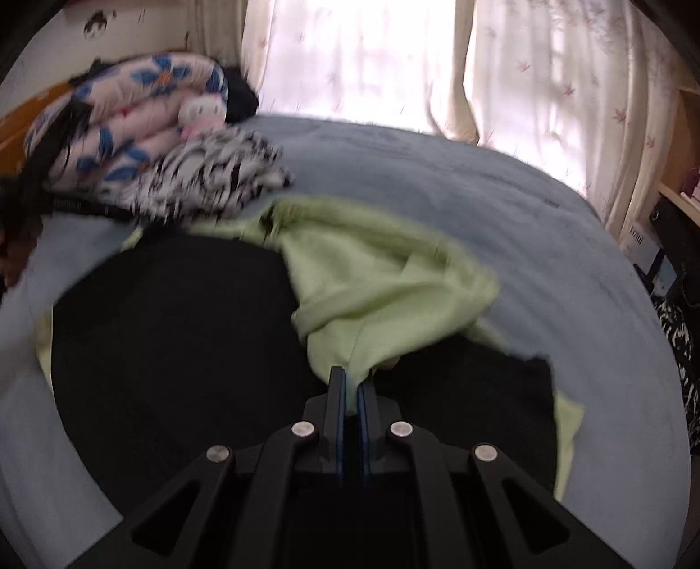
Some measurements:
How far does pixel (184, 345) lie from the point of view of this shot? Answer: Close to 20.5 centimetres.
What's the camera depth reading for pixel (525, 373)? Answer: Roughly 20.3 centimetres.
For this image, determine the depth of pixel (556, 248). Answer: Its depth is about 39.0 centimetres.
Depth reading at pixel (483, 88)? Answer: 73.6 centimetres or so.
